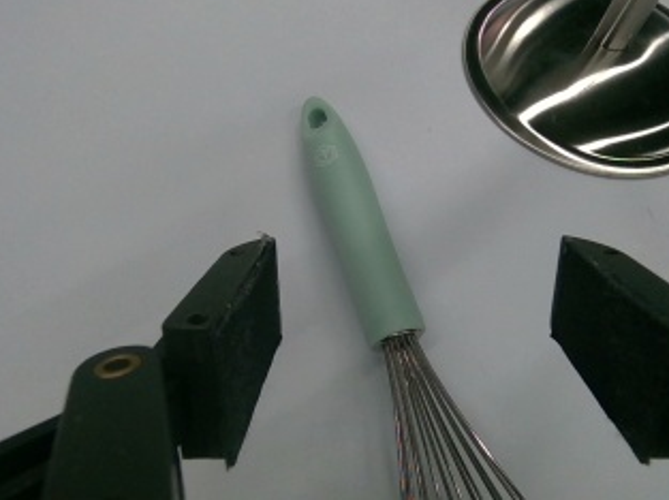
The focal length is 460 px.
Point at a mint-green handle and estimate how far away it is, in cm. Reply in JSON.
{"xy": [338, 172], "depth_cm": 19.5}
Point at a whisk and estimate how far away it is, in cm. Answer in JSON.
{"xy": [447, 464], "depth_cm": 16.1}
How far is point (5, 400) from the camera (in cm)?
17.2
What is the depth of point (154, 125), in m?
0.229
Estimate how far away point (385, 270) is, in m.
0.174
